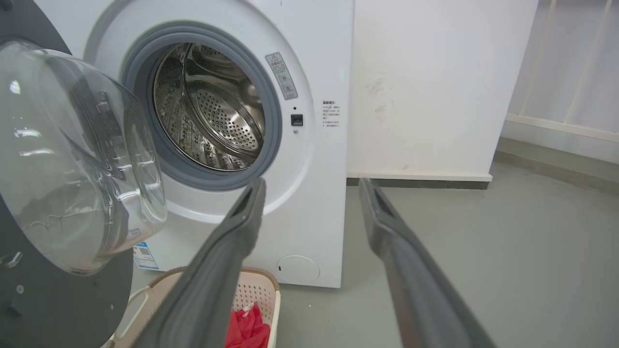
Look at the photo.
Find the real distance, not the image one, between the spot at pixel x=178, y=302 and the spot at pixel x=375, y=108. 102.8 centimeters
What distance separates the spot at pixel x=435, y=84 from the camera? 91.5 centimeters
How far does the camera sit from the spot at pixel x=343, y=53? 37.8 centimeters
